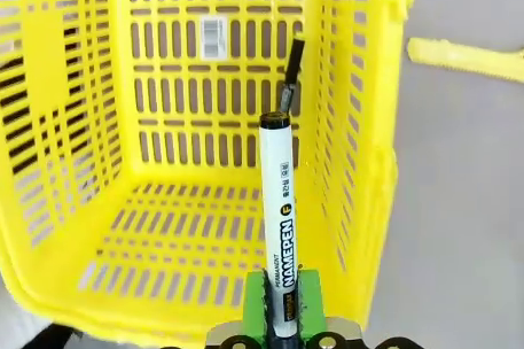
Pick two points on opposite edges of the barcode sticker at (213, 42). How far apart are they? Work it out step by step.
Real span ≈ 4.1 cm
Edges: (213, 16), (213, 60)
Apparent span = 60 - 16 = 44 px
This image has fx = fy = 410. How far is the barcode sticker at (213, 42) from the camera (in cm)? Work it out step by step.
Distance from the camera = focal length · real span / apparent span = 410 · 4.1 / 44 = 38.2 cm
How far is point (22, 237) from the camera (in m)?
0.270
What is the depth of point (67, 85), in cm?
30.6
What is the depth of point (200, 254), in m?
0.327
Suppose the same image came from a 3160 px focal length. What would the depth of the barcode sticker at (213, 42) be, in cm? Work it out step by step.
Distance from the camera = focal length · real span / apparent span = 3160 · 4.1 / 44 = 294.5 cm
